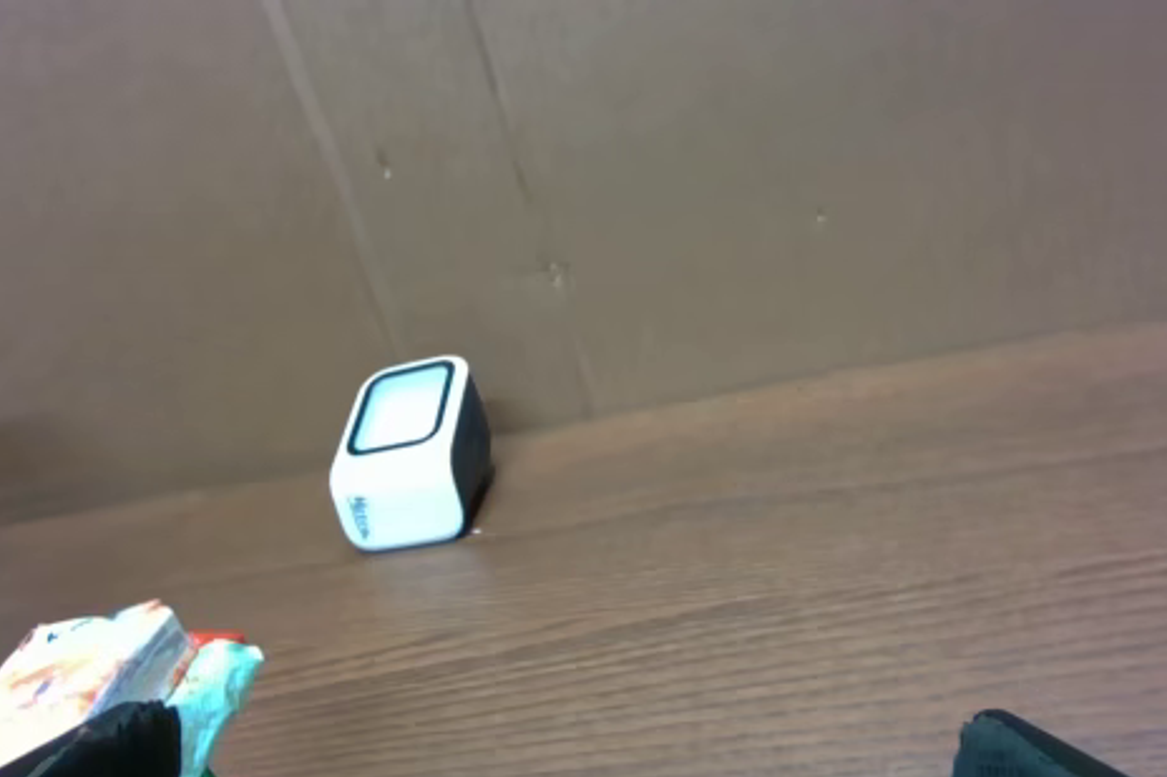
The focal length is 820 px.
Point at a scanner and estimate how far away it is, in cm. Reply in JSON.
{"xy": [408, 453], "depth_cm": 53.1}
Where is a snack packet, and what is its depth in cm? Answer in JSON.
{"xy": [71, 692], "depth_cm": 24.4}
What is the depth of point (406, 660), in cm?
43.9
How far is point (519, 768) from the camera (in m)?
0.347
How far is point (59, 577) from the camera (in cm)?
68.1
